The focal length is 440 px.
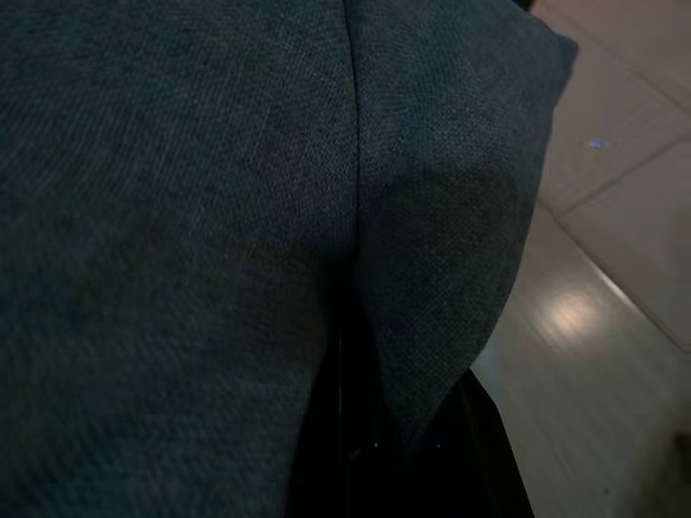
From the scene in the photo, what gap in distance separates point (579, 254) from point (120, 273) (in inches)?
36.14

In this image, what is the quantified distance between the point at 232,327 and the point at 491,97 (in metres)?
0.073

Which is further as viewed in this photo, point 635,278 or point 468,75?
point 635,278

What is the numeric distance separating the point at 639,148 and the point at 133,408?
117.2 cm

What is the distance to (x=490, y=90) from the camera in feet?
0.316

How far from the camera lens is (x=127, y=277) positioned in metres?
0.064

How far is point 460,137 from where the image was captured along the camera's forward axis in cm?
8.9

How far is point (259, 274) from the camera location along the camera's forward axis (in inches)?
3.03

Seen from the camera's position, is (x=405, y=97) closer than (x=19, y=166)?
No

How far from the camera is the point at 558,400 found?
71.4 cm

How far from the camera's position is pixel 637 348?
0.761 m

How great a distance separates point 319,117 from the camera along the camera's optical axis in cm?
8.6

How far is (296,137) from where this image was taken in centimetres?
8.3

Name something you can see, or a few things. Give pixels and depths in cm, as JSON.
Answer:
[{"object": "cloth", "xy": [194, 215], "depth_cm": 7.1}]

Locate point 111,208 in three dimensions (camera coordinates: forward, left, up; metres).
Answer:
(0.064, 0.035, 0.007)

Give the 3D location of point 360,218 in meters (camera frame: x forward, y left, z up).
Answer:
(0.090, -0.003, 0.007)

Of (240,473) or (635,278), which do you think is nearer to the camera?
(240,473)

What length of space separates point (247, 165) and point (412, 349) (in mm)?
43
